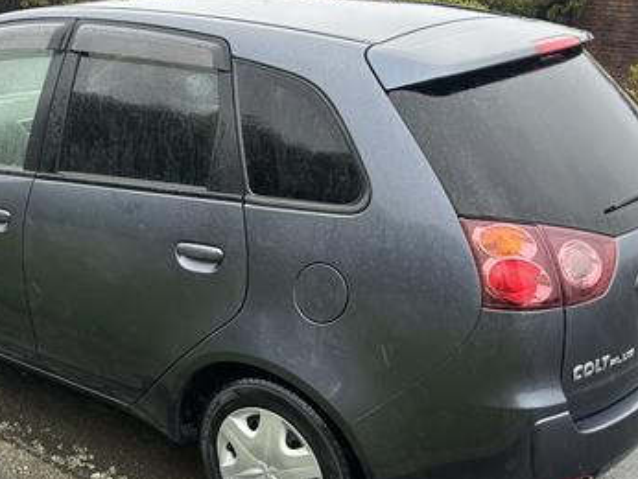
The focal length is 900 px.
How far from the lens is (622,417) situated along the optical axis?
265 centimetres

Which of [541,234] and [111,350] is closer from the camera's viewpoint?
[541,234]

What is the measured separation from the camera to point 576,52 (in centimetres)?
307

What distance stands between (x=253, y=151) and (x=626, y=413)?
52.7 inches

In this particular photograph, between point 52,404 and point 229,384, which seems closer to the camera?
point 229,384

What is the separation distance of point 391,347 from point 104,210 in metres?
1.15

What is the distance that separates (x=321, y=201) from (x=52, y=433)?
177 cm

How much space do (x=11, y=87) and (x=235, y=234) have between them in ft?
4.62

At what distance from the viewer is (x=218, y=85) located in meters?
2.88

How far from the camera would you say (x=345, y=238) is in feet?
8.33

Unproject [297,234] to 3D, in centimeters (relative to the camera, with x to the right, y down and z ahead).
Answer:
(-6, -1, 261)

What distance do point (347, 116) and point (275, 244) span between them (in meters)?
0.42

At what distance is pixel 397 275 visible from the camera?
2.47 meters

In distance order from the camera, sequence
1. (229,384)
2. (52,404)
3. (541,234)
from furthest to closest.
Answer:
(52,404), (229,384), (541,234)

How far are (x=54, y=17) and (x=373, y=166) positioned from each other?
1555 mm

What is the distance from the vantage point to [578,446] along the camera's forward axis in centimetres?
253

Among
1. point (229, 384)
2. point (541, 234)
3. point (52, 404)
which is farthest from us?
point (52, 404)

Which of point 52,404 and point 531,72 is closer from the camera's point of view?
point 531,72

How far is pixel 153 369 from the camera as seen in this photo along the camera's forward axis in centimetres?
303

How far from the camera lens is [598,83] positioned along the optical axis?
304cm

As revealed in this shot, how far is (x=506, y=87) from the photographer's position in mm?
2731

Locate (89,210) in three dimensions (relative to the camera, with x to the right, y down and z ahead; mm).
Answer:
(-791, -99, 3070)

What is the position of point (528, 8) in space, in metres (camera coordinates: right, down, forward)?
(2.70, -3.00, 12.12)
